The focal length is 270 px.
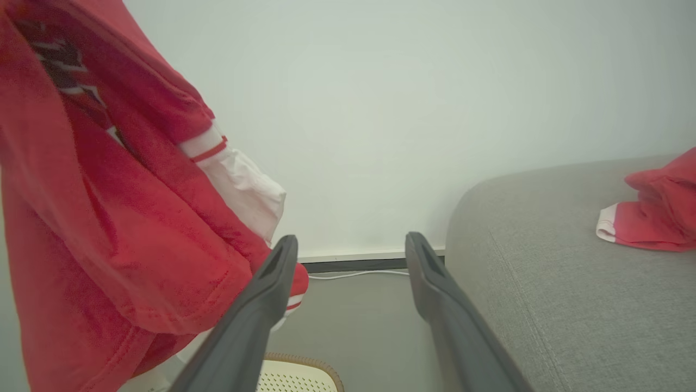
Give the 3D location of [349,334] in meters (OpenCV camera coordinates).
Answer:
(0.011, 0.287, 0.648)

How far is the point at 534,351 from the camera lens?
224 millimetres

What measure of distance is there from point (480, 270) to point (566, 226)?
0.349 ft

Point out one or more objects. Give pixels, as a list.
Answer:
- hanging garment (109,217)

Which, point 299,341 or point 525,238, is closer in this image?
point 525,238

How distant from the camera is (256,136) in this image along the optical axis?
642 mm

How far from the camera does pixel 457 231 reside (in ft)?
1.511

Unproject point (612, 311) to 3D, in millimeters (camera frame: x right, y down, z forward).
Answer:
(217, 77, 206)

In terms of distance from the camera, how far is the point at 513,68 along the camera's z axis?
0.488 meters

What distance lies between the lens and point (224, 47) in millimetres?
542

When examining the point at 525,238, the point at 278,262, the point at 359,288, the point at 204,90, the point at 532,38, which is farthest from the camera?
the point at 359,288

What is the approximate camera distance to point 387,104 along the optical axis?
21.98 inches

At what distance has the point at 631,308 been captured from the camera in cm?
20.1

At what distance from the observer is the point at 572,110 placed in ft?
1.676

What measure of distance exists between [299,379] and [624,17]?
0.835 metres

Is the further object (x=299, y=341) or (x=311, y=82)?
(x=299, y=341)

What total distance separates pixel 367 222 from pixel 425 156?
232mm

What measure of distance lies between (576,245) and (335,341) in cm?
52.9
